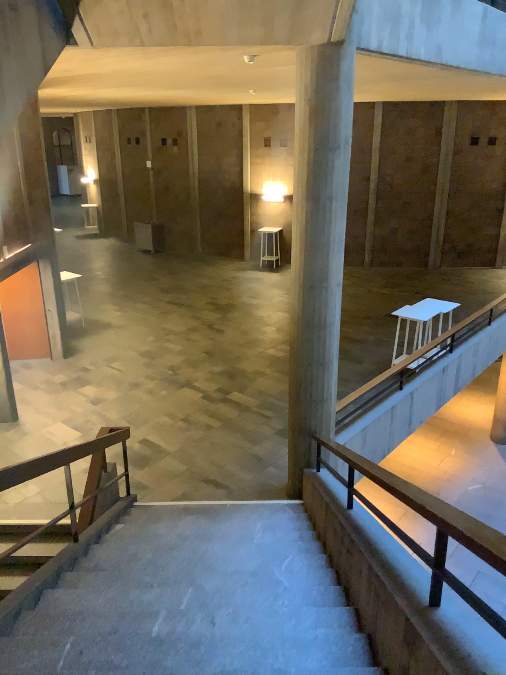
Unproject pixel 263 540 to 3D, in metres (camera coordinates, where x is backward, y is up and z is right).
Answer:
(-4.75, -1.79, 0.10)

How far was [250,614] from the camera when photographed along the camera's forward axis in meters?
3.12

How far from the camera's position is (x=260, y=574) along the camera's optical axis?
151 inches

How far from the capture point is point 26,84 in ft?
12.8

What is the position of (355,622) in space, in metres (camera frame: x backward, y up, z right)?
(-3.03, -1.58, 0.56)

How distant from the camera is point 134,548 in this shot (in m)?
4.49

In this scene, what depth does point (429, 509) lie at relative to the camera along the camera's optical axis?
81.2 inches

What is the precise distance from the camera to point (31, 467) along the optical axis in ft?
11.4

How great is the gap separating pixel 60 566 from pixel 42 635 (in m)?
1.01

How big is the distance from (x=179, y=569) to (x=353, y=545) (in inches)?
52.4

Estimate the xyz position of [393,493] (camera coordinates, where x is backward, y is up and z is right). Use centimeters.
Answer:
(-247, -72, 62)

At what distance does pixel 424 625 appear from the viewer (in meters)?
2.03

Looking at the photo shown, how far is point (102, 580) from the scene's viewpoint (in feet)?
12.3

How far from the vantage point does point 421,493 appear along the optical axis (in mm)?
2227
